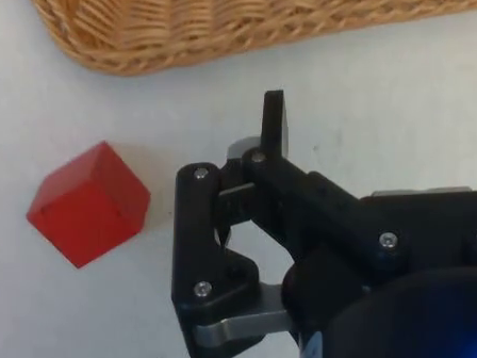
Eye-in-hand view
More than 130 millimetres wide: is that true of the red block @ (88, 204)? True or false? False
